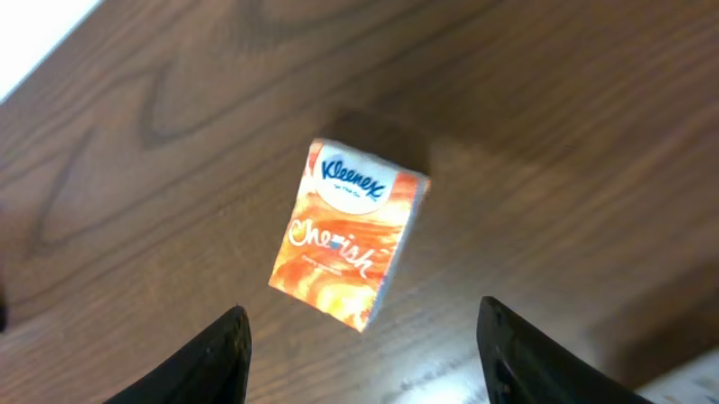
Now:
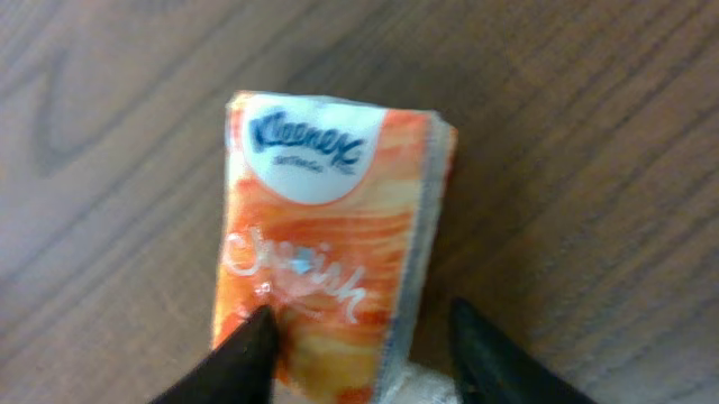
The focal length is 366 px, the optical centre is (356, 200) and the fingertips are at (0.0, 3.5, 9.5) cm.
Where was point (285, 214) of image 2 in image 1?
[331, 215]
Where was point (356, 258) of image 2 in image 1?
[369, 245]
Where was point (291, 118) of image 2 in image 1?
[346, 165]
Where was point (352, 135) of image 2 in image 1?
[380, 182]
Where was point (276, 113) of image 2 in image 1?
[338, 161]
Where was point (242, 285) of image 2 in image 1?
[295, 249]
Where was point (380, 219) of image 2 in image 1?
[386, 226]
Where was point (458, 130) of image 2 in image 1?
[432, 179]
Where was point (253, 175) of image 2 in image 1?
[318, 191]
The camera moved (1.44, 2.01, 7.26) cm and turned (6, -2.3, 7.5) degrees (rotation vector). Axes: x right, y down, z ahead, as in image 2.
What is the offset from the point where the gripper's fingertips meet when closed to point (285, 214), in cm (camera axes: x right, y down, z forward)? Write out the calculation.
Same point in image 1: (331, 215)
Lens distortion: small
Without the rotation = (331, 215) rotated by (-6, 2.3, -7.5) degrees = (350, 256)
Shift in x = 350 − 285 = 65 px
Pixels from centre = 350 − 356 = -6 px
Depth = (focal length × move right − pixels from centre × move ahead) ÷ shift = (366 × 1.44 − (-6) × 7.26) ÷ 65 = (527.04 − (-43.56)) ÷ 65 = 570.6 ÷ 65 = 8.8 cm
Right of the camera = (x − centre x) × depth ÷ focal length = (285 − 356) × 8.8 ÷ 366 = -1.7 cm
Down from the camera = (y − centre y) × depth ÷ focal length = (214 − 200) × 8.8 ÷ 366 = 0.3 cm
From the fingertips = (right, down, depth) − fingertips = (-1.7, 0.3, 8.8) − (0.0, 3.5, 9.5) = (-1.7, -3.2, -0.7) cm
Would the fingertips close on that exact spot? no
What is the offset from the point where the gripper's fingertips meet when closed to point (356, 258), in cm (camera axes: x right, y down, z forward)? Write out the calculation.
Same point in image 1: (369, 245)
Lens distortion: small
Without the rotation = (369, 245) rotated by (-6, 2.3, -7.5) degrees = (393, 282)
Shift in x = 393 − 356 = 37 px
Pixels from centre = 393 − 356 = 37 px
Depth = (focal length × move right − pixels from centre × move ahead) ÷ shift = (366 × 1.44 − 37 × 7.26) ÷ 37 = (527.04 − 268.62) ÷ 37 = 258.42 ÷ 37 = 7.0 cm
Right of the camera = (x − centre x) × depth ÷ focal length = (356 − 356) × 7.0 ÷ 366 = 0.0 cm
Down from the camera = (y − centre y) × depth ÷ focal length = (258 − 200) × 7.0 ÷ 366 = 1.1 cm
From the fingertips = (right, down, depth) − fingertips = (0.0, 1.1, 7.0) − (0.0, 3.5, 9.5) = (0.0, -2.4, -2.5) cm
Would the fingertips close on that exact spot? no
